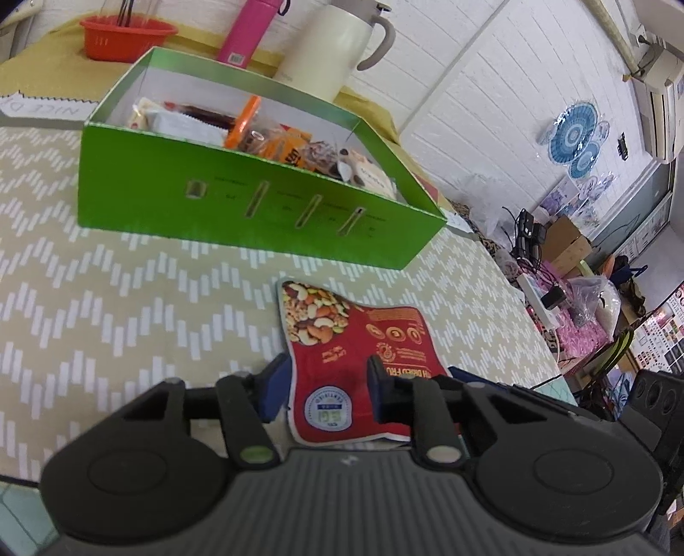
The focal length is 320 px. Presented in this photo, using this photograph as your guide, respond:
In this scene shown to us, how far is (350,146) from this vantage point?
0.385m

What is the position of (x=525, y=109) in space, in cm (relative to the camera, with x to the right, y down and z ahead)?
(55.5, -56.1, 79.7)

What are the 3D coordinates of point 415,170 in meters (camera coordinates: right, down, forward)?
(0.133, -0.241, 0.635)

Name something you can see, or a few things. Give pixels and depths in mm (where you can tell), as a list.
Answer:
- red basket (128,36)
- green box (240,205): 177 mm

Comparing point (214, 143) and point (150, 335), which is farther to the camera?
point (214, 143)

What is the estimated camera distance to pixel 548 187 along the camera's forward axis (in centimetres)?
115.9

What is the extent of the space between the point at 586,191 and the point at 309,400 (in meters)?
1.769

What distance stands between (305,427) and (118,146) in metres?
0.169

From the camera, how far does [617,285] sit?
2.029m

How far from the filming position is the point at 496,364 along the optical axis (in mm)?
299

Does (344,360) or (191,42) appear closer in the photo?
(344,360)

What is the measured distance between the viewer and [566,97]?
2.566 ft

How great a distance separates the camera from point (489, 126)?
826 mm

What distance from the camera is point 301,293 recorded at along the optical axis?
0.201m

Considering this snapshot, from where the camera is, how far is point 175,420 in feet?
0.222

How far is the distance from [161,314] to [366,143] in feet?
1.025

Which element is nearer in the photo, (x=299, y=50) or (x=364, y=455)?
(x=364, y=455)

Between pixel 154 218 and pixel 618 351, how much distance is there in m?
1.747
